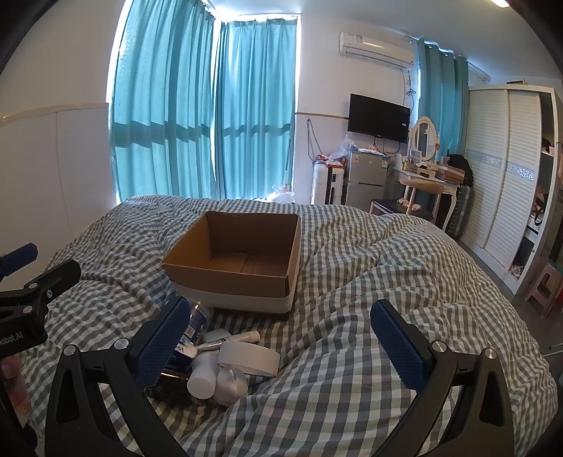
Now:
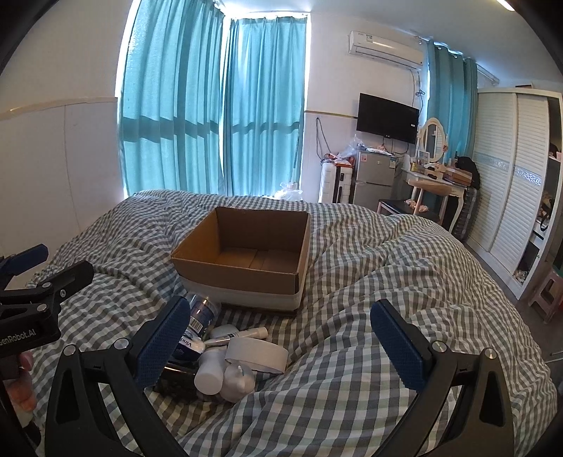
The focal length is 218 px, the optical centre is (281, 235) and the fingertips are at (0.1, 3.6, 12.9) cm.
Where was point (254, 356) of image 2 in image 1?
[246, 360]
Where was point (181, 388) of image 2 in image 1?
[174, 394]
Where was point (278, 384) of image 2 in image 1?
[270, 387]
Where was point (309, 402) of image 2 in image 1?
[300, 405]
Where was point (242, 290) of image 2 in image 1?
[233, 295]
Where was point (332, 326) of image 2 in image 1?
[323, 328]
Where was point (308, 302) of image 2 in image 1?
[300, 304]
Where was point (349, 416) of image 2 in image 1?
[341, 418]
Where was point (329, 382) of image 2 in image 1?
[320, 385]
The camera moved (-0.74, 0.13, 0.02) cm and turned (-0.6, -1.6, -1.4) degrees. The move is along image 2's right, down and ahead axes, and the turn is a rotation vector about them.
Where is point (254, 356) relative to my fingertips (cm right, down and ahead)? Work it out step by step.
Same point in image 1: (246, 360)
Lens distortion: too large to triangulate
Depth by eye: about 22.9 cm
Right of the camera: about -3.2 cm
Down from the camera: about 14.5 cm
From the fingertips = (right, down, depth) - fingertips = (-3.2, 14.5, 22.9) - (0.1, 3.6, 12.9) = (-3.3, 10.9, 10.0) cm
Would the fingertips close on that exact spot? no
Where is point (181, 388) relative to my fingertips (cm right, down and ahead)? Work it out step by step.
Same point in image 1: (174, 394)
Lens distortion: too large to triangulate
Depth by eye: about 20.6 cm
Right of the camera: about -12.9 cm
Down from the camera: about 19.8 cm
From the fingertips = (right, down, depth) - fingertips = (-12.9, 19.8, 20.6) - (0.1, 3.6, 12.9) = (-13.0, 16.2, 7.7) cm
Would the fingertips close on that exact spot? no
